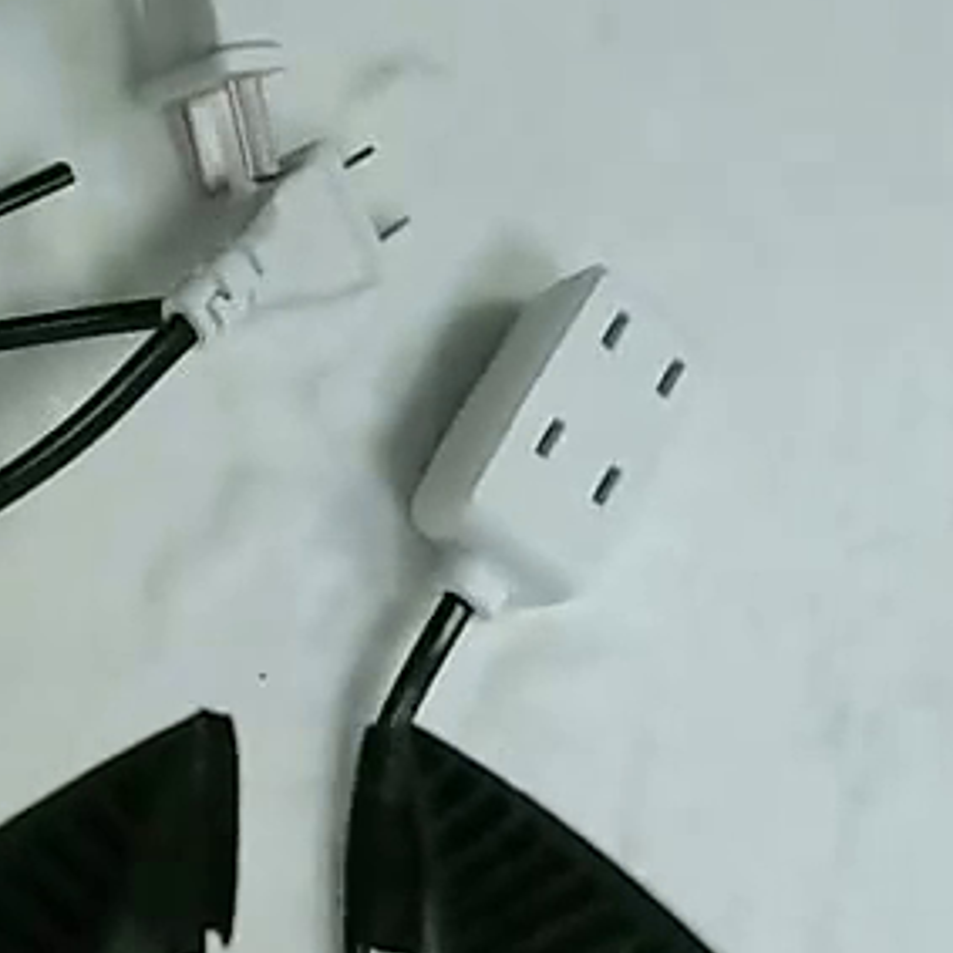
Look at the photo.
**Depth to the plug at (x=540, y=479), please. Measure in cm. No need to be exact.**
23 cm or so.

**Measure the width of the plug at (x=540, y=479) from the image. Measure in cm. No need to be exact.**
Just about 3 cm.

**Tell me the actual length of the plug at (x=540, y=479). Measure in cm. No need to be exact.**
close to 6 cm

